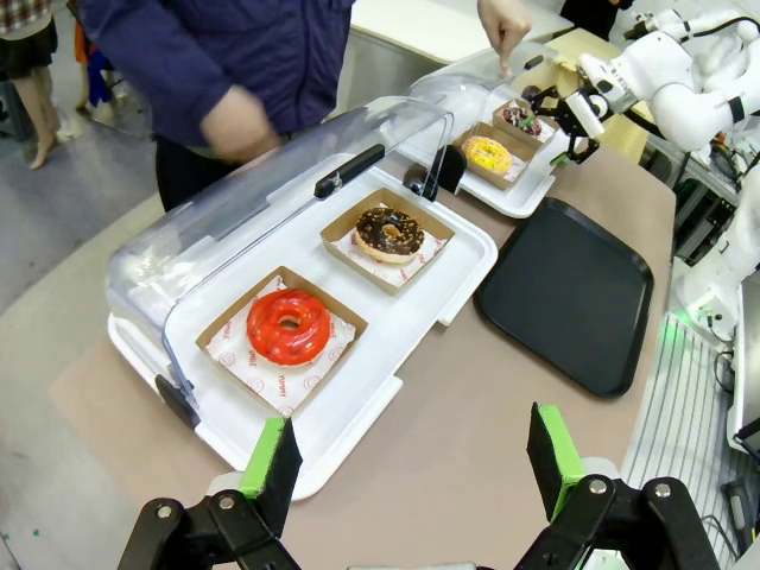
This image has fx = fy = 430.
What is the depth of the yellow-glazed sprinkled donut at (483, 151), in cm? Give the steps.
Real size ≈ 9.4 cm
Edge pixels: (464, 141), (510, 164)
Apparent size = sqrt((510 - 464)^2 + (164 - 141)^2) = 51 px
Distance = focal length * real size / apparent size = 430 * 9.4 / 51 = 79.3 cm
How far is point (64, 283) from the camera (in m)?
1.474
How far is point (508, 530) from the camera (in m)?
0.397
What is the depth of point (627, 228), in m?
0.756
